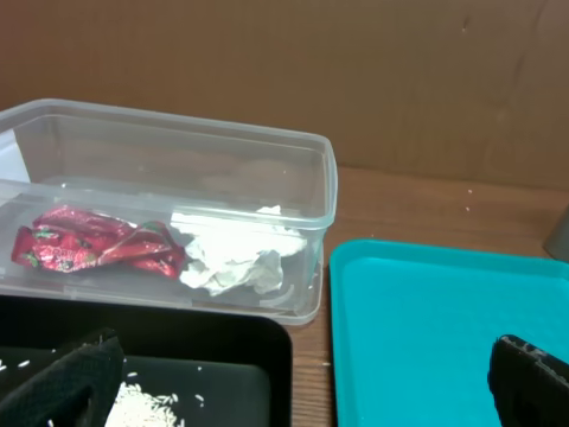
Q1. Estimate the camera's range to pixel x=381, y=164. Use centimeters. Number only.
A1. 61.2

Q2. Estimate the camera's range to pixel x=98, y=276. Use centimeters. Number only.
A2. 33.1

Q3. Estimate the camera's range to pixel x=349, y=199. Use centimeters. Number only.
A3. 51.2

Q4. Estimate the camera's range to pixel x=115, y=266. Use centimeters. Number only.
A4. 33.5

